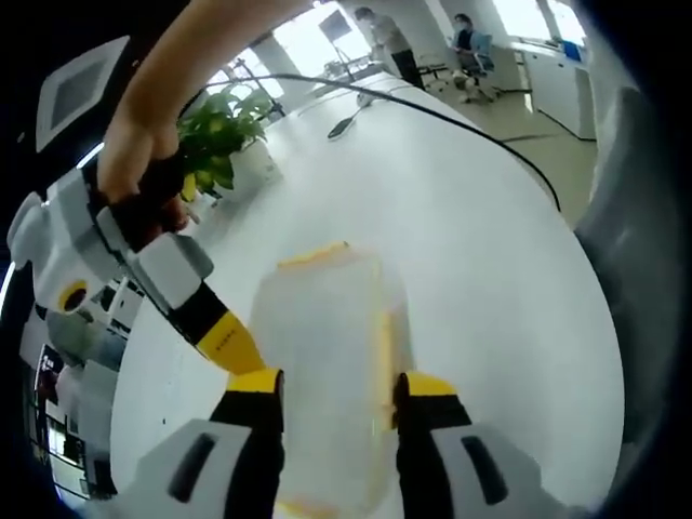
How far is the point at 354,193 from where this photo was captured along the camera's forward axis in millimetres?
332

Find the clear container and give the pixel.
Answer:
[330,357]

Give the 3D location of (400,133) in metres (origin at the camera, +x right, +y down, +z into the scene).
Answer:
(0.119, -0.271, 0.390)

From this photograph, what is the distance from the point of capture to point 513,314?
0.142 m

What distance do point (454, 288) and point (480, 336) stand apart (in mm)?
50

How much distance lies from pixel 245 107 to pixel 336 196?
15.18 inches

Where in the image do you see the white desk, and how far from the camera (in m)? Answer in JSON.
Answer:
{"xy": [487, 238], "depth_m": 0.190}

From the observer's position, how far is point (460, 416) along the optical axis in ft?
0.200

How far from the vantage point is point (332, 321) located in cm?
22.3

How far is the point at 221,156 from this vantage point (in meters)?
0.426

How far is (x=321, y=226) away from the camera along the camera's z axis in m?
0.320

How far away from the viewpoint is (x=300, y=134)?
2.432ft

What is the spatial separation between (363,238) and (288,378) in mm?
178

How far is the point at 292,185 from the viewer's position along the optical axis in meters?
0.458

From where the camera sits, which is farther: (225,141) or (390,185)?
(225,141)

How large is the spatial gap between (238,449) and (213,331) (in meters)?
0.060

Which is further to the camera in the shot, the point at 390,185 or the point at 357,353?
the point at 390,185

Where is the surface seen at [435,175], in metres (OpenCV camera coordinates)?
(0.128, -0.126, 0.274)

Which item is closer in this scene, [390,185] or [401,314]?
[401,314]
